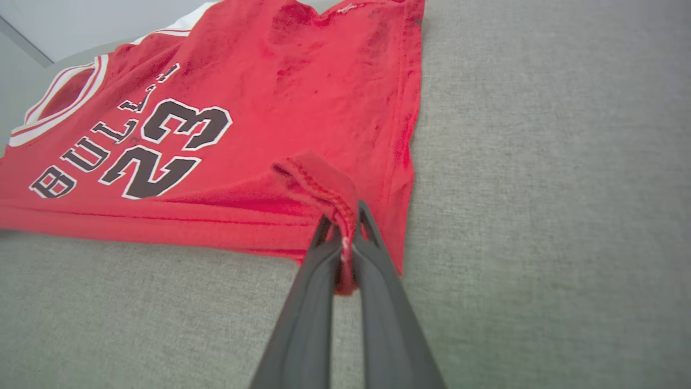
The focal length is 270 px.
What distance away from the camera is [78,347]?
14.0 cm

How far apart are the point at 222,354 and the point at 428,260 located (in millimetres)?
109

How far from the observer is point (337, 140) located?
16.4 cm

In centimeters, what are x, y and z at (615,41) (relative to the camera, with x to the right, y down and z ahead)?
(20.5, -11.2, 18.6)

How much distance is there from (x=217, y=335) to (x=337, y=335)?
0.201 feet

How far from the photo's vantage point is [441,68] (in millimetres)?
195

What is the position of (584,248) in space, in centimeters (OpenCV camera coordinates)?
(11.1, 2.7, 11.7)

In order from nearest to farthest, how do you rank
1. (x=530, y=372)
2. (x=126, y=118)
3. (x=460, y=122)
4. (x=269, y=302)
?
(x=530, y=372)
(x=269, y=302)
(x=460, y=122)
(x=126, y=118)

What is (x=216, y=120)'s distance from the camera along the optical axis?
20.0cm

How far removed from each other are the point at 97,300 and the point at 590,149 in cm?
29.6

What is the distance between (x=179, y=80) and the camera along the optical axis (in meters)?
0.23

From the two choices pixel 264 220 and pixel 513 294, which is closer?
pixel 513 294

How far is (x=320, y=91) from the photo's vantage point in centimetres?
19.3

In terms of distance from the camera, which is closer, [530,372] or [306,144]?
[530,372]

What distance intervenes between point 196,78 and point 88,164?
0.361 ft

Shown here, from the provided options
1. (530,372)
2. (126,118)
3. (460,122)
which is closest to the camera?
(530,372)

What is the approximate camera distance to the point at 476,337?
0.11 m

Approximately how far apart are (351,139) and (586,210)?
0.418ft

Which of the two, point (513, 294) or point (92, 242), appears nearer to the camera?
point (513, 294)

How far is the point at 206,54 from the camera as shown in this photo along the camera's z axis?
9.31 inches

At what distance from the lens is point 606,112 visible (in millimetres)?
153

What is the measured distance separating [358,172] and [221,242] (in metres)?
0.09

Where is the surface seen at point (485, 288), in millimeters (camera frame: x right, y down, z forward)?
(63, 44, 117)
